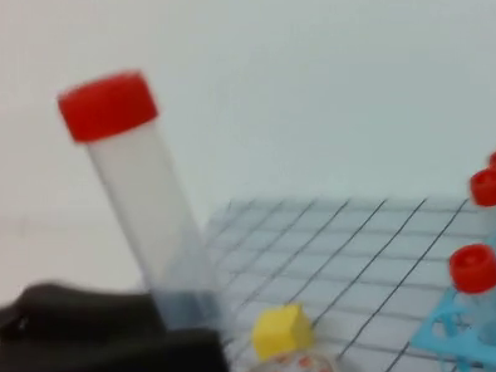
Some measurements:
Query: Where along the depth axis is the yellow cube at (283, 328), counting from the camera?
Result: 56.1 cm
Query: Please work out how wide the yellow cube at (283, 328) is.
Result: 4.6 cm
